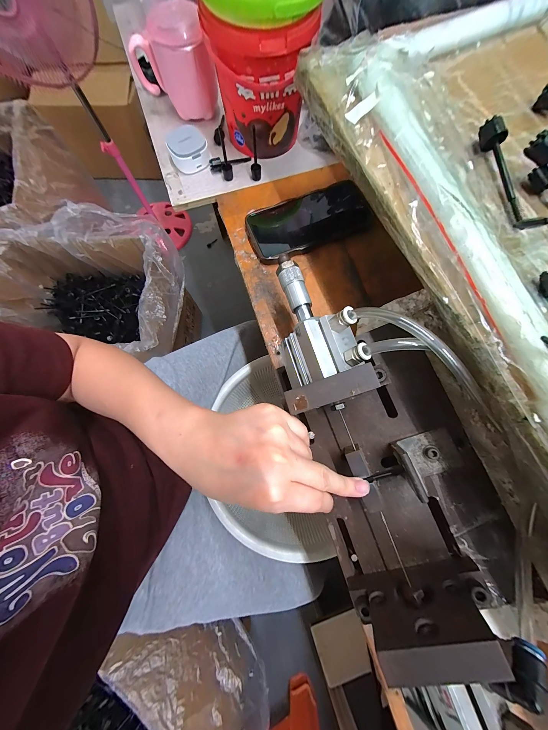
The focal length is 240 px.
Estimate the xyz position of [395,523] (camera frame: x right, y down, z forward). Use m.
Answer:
(0.111, 0.145, 0.217)

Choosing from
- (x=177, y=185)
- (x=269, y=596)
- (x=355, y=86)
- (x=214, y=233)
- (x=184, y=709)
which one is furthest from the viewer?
(x=214, y=233)

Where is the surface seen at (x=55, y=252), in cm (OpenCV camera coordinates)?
(-61.3, -31.5, 66.6)

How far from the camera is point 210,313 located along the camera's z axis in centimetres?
110.7

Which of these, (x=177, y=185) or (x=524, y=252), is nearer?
(x=524, y=252)

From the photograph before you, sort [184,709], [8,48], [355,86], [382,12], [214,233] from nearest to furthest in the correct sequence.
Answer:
[355,86], [382,12], [184,709], [8,48], [214,233]

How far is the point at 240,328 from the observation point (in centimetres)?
50.5

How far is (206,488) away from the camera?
164 millimetres

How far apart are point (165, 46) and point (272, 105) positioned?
15.4 cm

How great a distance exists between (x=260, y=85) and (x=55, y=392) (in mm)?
410

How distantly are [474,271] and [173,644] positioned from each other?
2.572 ft

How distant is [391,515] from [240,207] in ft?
1.38

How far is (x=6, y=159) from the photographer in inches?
34.60

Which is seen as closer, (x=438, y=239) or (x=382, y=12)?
(x=438, y=239)

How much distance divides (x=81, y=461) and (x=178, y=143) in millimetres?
430

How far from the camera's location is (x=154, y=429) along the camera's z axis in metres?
0.19

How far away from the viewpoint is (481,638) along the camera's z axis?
14.0cm

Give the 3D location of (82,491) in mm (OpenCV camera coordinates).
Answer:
(-189, 125, 234)

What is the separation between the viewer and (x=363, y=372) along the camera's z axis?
17.4 centimetres

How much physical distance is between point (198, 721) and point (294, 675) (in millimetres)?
554

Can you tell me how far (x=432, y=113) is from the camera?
18.7 cm

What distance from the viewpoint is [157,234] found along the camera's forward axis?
24.54 inches

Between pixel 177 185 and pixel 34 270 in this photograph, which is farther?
pixel 34 270
